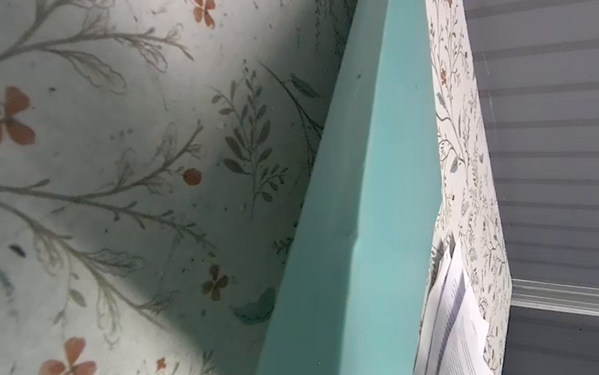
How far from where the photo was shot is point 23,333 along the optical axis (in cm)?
11.5

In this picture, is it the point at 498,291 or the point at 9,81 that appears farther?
the point at 498,291

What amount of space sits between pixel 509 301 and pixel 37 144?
855 mm

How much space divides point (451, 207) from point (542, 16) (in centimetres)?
23.9

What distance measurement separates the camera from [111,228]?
0.14m

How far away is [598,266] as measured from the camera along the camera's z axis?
743 mm

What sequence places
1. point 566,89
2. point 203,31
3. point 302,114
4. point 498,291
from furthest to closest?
point 498,291 → point 566,89 → point 302,114 → point 203,31

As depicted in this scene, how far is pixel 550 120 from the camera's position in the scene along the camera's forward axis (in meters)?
0.57

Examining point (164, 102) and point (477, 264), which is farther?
point (477, 264)

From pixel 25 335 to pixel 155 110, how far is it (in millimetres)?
68

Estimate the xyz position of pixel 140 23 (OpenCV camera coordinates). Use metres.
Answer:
(-0.047, -0.046, 0.142)

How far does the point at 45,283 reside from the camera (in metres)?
0.12

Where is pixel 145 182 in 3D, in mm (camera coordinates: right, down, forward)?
(-46, -1, 144)

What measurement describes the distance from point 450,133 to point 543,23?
18.9 cm

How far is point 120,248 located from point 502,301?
755mm

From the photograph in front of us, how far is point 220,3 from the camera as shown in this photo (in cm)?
17.0

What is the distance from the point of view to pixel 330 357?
0.271ft

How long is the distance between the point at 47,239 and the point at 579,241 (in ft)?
2.69

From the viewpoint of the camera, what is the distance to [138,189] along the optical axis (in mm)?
142

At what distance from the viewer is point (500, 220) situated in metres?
0.76

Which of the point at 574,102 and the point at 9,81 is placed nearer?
the point at 9,81

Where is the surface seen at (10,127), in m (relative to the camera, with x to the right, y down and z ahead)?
(-0.067, -0.013, 0.114)

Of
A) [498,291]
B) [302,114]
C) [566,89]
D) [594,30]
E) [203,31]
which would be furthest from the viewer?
[498,291]
